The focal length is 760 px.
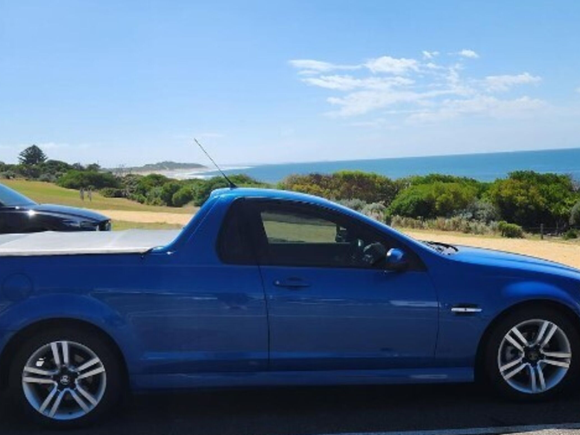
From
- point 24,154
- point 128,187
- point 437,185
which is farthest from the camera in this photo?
point 24,154

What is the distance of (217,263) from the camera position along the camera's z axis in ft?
16.7

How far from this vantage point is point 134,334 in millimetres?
4961

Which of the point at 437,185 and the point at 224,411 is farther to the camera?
the point at 437,185

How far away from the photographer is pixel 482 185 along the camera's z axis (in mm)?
32429

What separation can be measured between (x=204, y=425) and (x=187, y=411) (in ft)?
1.18

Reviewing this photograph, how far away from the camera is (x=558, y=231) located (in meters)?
26.1

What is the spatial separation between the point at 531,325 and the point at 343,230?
1.50 metres

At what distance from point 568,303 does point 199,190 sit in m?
34.6

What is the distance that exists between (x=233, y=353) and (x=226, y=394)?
89 cm

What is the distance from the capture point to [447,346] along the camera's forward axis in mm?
5213

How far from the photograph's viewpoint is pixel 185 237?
204 inches

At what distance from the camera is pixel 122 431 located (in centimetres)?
496

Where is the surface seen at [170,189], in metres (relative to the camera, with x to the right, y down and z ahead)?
(-6.68, -1.54, 42.79)

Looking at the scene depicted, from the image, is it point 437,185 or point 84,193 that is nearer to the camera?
point 437,185

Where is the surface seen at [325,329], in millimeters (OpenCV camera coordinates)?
(239, 760, 5093)

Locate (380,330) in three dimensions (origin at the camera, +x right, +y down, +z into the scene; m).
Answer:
(0.62, 0.77, 5.13)

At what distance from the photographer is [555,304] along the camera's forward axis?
17.5 ft

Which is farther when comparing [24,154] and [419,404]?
[24,154]

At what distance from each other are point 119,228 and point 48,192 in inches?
750

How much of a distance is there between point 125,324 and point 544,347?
2954mm

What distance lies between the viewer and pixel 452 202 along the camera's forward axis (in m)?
28.0

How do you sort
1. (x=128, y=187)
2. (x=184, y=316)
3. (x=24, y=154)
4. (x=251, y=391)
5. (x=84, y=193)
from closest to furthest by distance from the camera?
(x=184, y=316) < (x=251, y=391) < (x=84, y=193) < (x=128, y=187) < (x=24, y=154)
